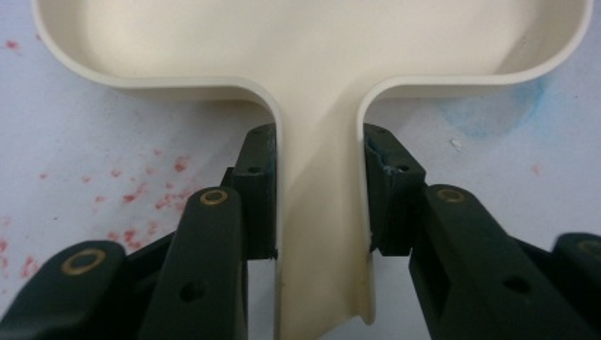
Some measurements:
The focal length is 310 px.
How far into the scene is the spot at pixel column 301, row 145, counting from the camera in cm? Use a full sentence. Answer: The distance between the lens and the spot at pixel column 301, row 145 is 10.3 cm.
I need the depth offset of the spot at pixel column 102, row 238 relative to the spot at pixel column 230, row 94, please. (in cm) Use a full sentence. Answer: The camera's distance to the spot at pixel column 102, row 238 is greater than its distance to the spot at pixel column 230, row 94 by 2.8 cm.
the depth at the spot at pixel column 288, row 255 in cm? Use a full sentence. Answer: The camera sees the spot at pixel column 288, row 255 at a depth of 9.6 cm.
Determine whether the spot at pixel column 81, row 97 is positioned at a distance of less than 30 cm from the camera. Answer: Yes
I want to know how far the spot at pixel column 148, row 55 is from the camera. (in cm) Use a full sentence. Answer: Measured from the camera, the spot at pixel column 148, row 55 is 10.8 cm away.
Please estimate how far the spot at pixel column 81, row 97 lies from the spot at pixel column 148, row 55. (in cm) Use a full sentence. Answer: The spot at pixel column 81, row 97 and the spot at pixel column 148, row 55 are 4.0 cm apart.
